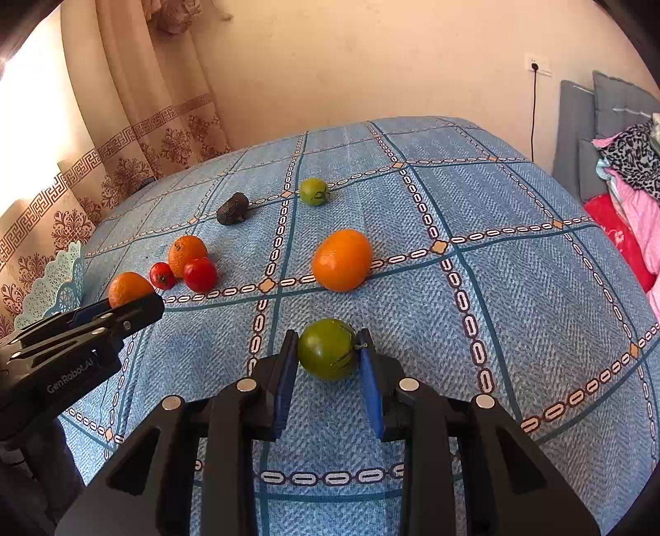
Input: Scrolling through this picture from its upper end, which of the orange fruit @ (342, 259) or the round green tomato @ (326, 354) do you come across first?
Output: The orange fruit.
Input: If a horizontal line swept down the image from its top edge, which would it touch first, the orange fruit @ (342, 259) or the round green tomato @ (326, 354)?
Output: The orange fruit.
